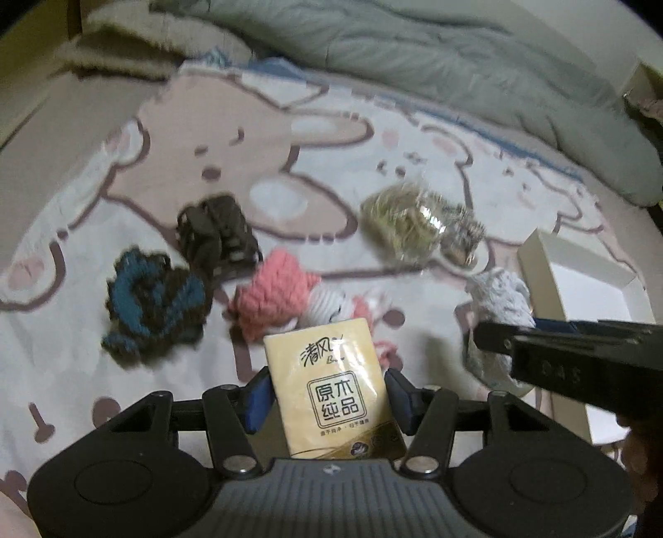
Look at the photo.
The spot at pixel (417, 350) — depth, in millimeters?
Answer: 262 millimeters.
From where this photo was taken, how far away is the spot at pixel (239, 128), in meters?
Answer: Somewhere near 0.37 meters.
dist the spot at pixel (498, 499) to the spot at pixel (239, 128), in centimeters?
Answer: ~47 centimeters
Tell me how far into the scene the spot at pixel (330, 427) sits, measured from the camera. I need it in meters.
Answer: I'd say 0.12 meters.
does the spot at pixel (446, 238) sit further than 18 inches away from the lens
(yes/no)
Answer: no
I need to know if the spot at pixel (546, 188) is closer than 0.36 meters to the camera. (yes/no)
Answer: no
